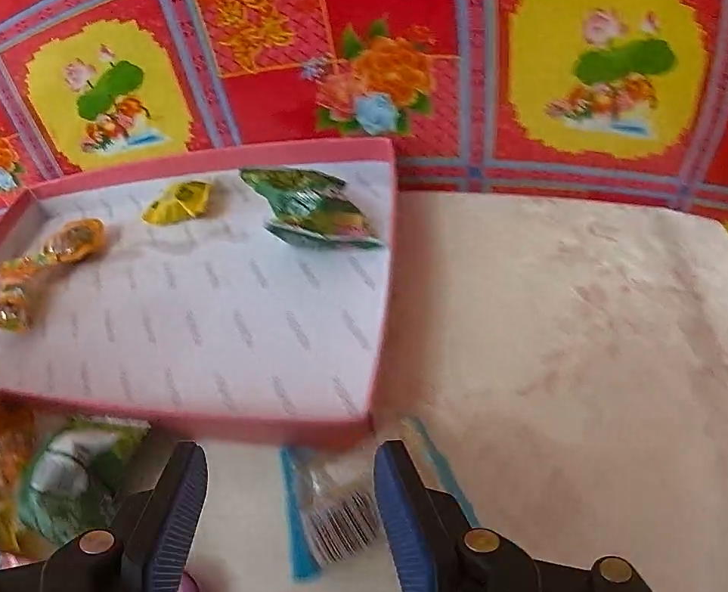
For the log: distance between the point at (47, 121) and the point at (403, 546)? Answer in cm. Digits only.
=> 32.4
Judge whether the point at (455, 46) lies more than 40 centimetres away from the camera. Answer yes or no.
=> no
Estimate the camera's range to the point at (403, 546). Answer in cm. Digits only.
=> 8.4
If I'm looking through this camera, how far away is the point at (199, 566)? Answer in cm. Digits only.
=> 14.0
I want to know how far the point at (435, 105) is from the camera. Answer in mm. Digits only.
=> 237
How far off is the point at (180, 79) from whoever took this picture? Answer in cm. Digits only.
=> 23.1
